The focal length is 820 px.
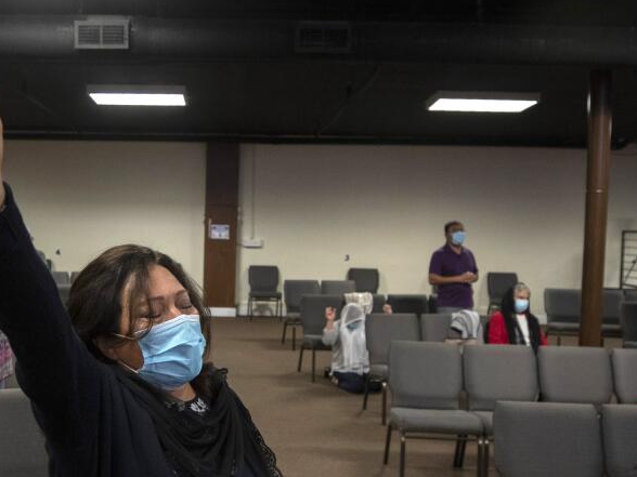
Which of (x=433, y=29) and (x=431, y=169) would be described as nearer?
(x=433, y=29)

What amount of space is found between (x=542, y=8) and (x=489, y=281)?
8.24m

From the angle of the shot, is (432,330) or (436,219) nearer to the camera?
(432,330)

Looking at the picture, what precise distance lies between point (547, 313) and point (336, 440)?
22.7 feet

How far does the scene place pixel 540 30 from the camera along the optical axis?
7.14 metres

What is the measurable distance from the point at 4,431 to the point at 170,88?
727 cm

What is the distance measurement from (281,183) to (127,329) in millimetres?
14435

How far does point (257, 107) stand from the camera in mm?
12554

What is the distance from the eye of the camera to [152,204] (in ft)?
51.8

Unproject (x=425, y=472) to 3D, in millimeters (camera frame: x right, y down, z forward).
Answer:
(732, 1605, 5523)

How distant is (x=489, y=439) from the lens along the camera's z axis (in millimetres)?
5023

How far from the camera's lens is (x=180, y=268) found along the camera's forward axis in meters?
1.55

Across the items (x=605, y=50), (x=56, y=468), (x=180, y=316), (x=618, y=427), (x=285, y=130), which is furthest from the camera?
(x=285, y=130)

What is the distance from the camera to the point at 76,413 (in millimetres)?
1091

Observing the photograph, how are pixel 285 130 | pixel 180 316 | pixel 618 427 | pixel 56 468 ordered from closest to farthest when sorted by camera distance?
1. pixel 56 468
2. pixel 180 316
3. pixel 618 427
4. pixel 285 130

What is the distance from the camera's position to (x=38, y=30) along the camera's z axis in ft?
24.2

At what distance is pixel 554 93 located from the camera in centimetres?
1060

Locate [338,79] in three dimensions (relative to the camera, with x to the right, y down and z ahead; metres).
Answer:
(0.26, -1.96, 10.25)

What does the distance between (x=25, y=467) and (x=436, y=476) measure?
2.76 metres

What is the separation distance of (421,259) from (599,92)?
824 cm

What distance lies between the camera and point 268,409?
734cm

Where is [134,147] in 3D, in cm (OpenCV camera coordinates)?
(-345, -170, 1584)

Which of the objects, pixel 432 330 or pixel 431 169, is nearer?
pixel 432 330
